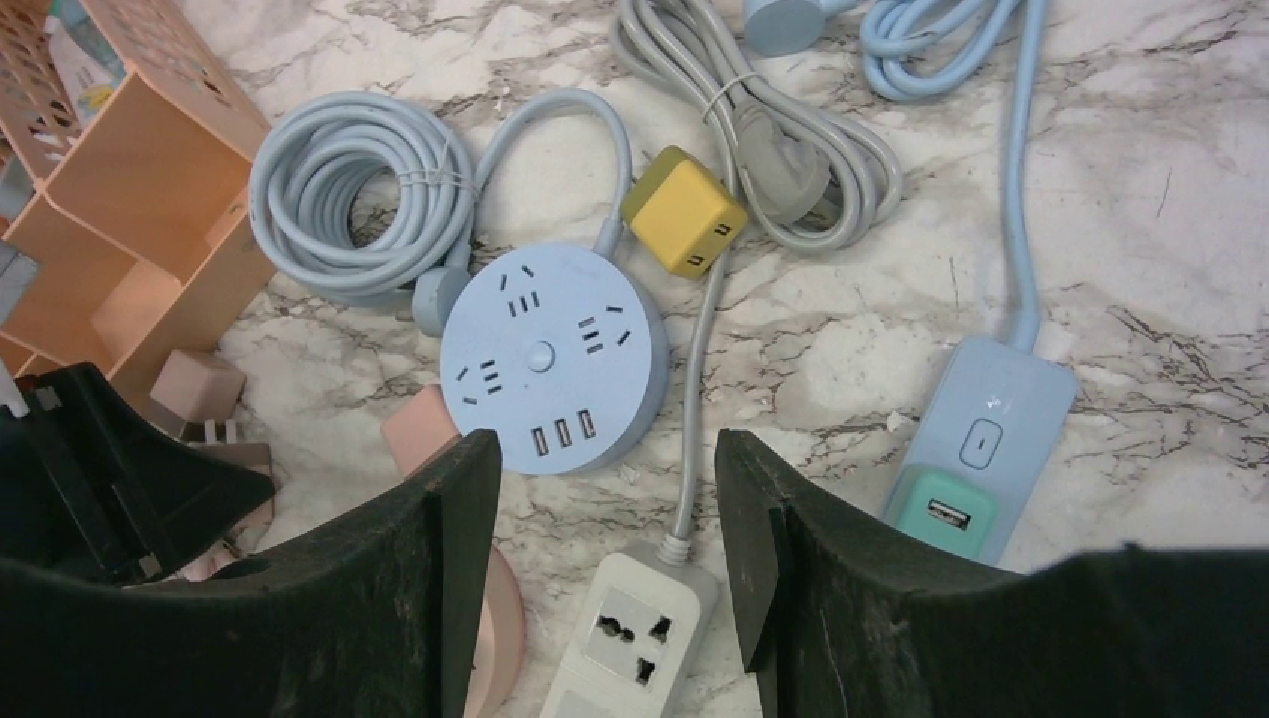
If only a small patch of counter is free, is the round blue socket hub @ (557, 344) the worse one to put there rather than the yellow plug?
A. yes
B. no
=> A
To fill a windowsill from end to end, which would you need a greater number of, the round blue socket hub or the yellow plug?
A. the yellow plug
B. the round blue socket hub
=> A
